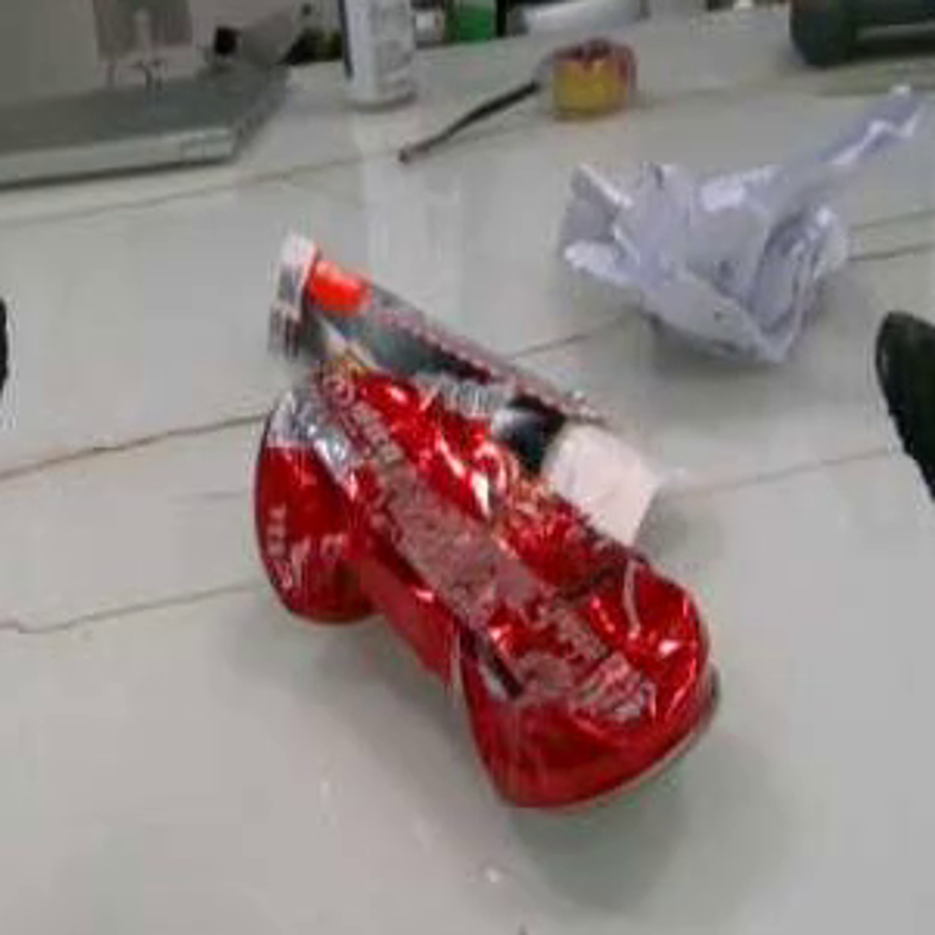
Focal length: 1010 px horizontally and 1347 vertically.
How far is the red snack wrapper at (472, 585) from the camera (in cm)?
24.2
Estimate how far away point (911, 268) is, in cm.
41.5
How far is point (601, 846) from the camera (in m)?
0.224
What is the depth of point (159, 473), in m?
0.383
